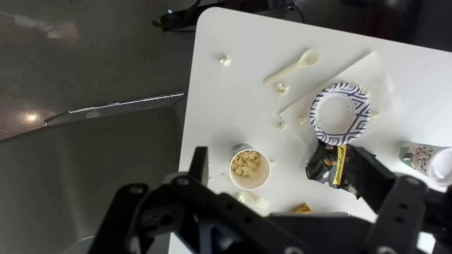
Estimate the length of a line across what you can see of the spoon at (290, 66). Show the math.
True size ~ 14.6 cm
Edge pixels: (263, 81), (317, 53)
Size in pixels = sqrt((317 - 263)**2 + (81 - 53)**2) = 61 px
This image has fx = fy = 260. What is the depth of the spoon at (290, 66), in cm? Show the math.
Distance = focal length * true size / size in pixels = 260 * 14.6 / 61 = 62.2 cm
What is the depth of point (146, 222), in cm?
10.1
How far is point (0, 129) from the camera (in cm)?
129.5
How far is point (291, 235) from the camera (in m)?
0.075
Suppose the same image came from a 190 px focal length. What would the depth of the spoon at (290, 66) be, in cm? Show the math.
Distance = focal length * true size / size in pixels = 190 * 14.6 / 61 = 45.5 cm
